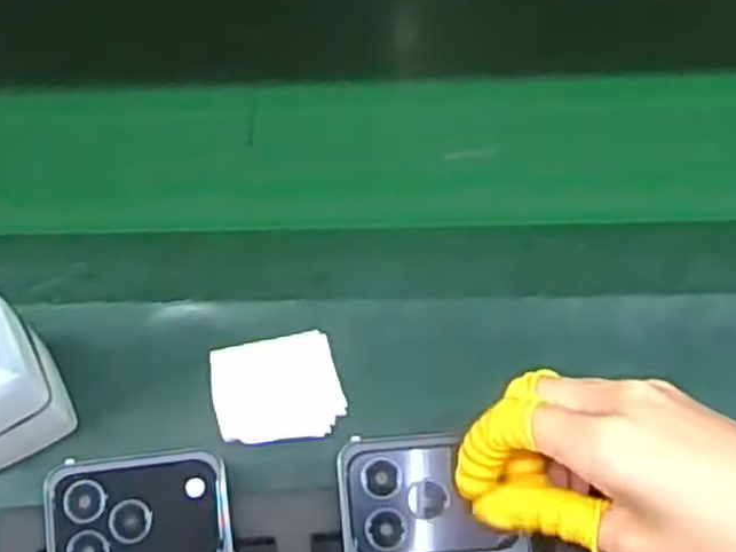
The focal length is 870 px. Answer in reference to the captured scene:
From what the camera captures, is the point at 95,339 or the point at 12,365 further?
the point at 95,339

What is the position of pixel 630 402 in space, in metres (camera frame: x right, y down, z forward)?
(0.090, 0.044, 0.308)

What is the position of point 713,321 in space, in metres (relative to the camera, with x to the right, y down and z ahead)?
(0.169, 0.023, 0.445)

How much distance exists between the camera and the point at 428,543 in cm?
35.5

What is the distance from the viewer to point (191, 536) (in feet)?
1.145

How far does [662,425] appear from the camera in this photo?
0.300 meters

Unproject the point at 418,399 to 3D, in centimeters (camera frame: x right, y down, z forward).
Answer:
(2.4, 5.9, 41.7)

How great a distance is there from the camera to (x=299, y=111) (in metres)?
0.499

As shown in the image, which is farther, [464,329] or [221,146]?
[221,146]

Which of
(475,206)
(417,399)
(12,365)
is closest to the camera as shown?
(12,365)

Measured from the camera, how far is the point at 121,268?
448mm

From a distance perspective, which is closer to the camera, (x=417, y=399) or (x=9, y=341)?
(x=9, y=341)

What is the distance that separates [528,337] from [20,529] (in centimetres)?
25.0

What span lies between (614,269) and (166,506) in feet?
0.815

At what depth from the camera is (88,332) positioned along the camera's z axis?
425mm

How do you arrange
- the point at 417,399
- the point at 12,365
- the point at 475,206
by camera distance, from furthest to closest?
the point at 475,206
the point at 417,399
the point at 12,365

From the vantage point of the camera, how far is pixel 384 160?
491mm

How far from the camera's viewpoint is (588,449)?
304 mm

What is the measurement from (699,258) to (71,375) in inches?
12.67

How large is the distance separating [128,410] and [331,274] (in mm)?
122

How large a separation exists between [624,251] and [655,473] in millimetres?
181

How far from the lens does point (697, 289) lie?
0.451m

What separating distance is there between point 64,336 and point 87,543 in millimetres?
116
